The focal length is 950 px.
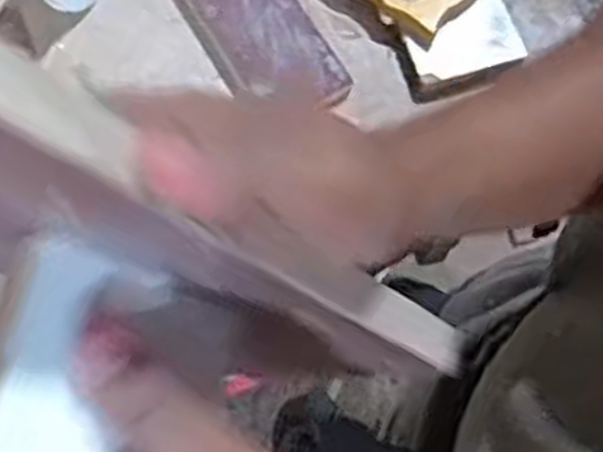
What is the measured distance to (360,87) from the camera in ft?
2.769

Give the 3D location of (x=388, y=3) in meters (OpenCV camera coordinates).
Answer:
(0.078, -0.200, 0.846)

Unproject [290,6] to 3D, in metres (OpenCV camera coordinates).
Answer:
(-0.010, -0.201, 0.858)

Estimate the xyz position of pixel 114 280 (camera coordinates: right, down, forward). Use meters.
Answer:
(-0.056, 0.016, 0.281)

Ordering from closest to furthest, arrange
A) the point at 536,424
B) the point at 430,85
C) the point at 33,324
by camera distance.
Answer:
the point at 33,324 → the point at 536,424 → the point at 430,85

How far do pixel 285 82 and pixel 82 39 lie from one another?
19.0 cm

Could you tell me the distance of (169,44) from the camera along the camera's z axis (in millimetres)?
866

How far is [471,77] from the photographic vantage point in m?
0.841

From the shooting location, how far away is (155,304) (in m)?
0.287

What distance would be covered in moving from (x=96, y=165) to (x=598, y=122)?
0.209 meters

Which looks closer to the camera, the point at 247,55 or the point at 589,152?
the point at 589,152

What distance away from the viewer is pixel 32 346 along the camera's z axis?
0.261 metres

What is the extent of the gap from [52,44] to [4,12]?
0.171 feet

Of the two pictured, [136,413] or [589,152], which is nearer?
[136,413]

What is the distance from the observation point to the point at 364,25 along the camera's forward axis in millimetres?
873

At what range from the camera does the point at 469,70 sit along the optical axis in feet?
2.770

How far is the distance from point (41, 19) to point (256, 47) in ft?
0.669

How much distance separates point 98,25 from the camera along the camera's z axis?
850 millimetres

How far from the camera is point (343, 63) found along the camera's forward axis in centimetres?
85.0

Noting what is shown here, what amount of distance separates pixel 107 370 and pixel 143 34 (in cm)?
64.2

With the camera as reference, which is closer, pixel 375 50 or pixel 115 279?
pixel 115 279

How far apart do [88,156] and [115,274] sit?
66 millimetres

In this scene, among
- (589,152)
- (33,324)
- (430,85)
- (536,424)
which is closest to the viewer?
(33,324)
